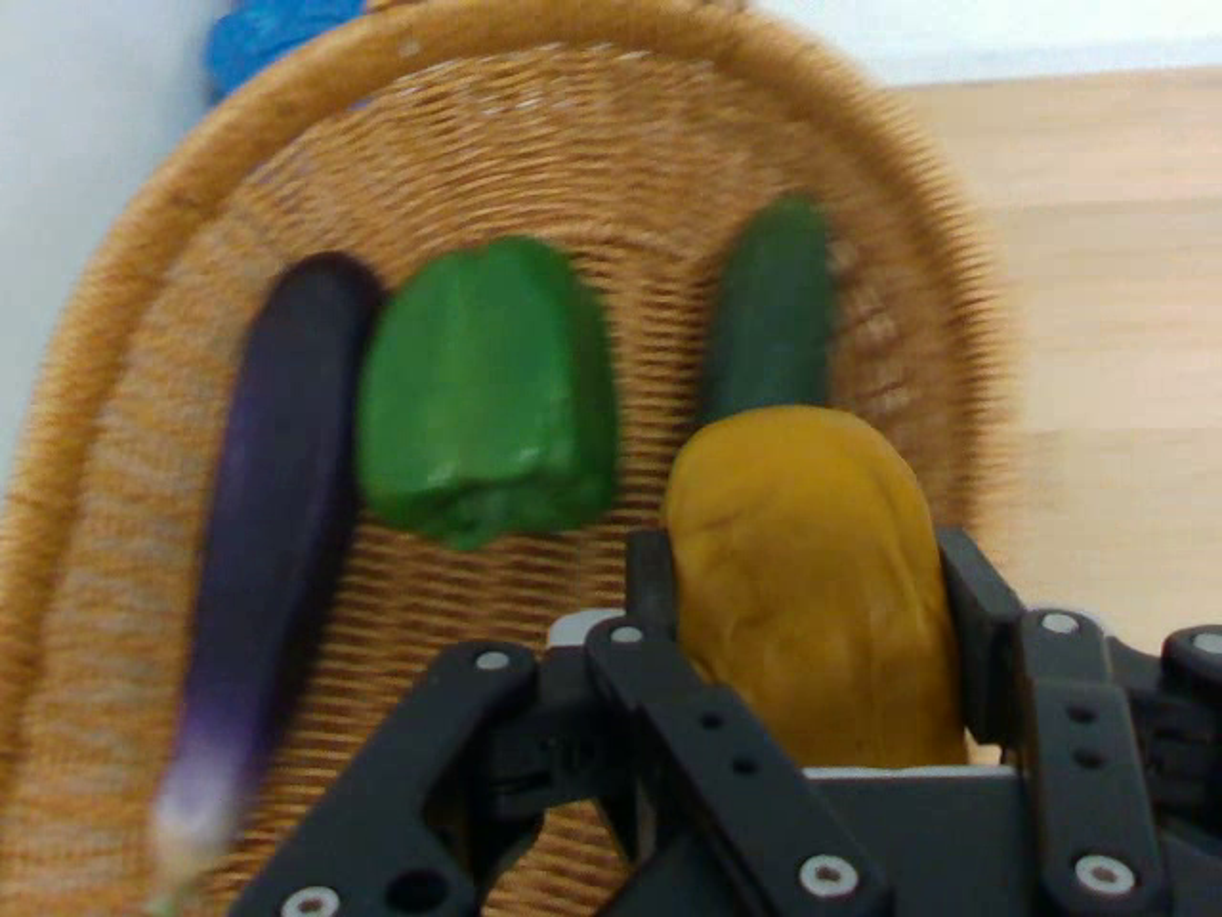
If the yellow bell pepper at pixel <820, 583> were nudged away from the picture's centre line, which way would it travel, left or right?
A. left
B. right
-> B
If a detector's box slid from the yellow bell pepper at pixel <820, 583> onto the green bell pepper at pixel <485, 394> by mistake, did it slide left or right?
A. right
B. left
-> B
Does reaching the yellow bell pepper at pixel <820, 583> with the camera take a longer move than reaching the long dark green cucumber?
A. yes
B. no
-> B
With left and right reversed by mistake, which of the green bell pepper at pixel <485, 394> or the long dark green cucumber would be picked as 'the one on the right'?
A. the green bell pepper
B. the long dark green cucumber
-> A
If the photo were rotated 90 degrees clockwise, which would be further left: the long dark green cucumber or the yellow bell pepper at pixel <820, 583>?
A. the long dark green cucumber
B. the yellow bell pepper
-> B
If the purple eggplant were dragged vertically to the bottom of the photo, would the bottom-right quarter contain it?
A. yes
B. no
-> B
